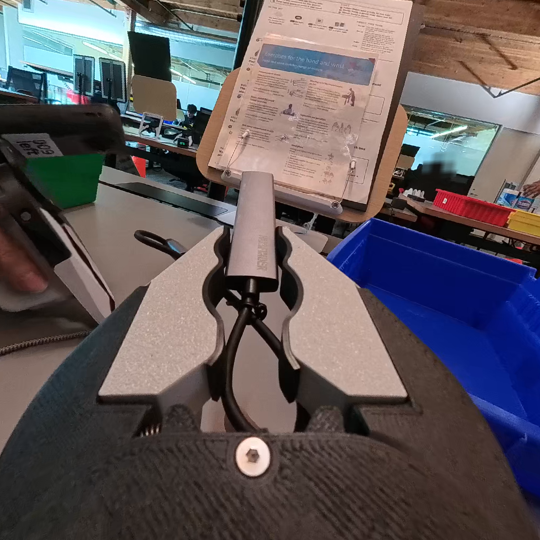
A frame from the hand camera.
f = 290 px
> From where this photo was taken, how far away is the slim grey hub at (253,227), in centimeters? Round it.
The camera is 14 cm from the slim grey hub at (253,227).
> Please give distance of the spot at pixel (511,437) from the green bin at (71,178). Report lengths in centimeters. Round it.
Somewhere around 55 cm.
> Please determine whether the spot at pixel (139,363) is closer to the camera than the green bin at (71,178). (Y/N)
Y
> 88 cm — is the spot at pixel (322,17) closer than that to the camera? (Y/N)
Y
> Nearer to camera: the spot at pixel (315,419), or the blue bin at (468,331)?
The spot at pixel (315,419) sits closer.
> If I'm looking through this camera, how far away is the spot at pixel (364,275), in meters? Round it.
Close to 0.48 m.
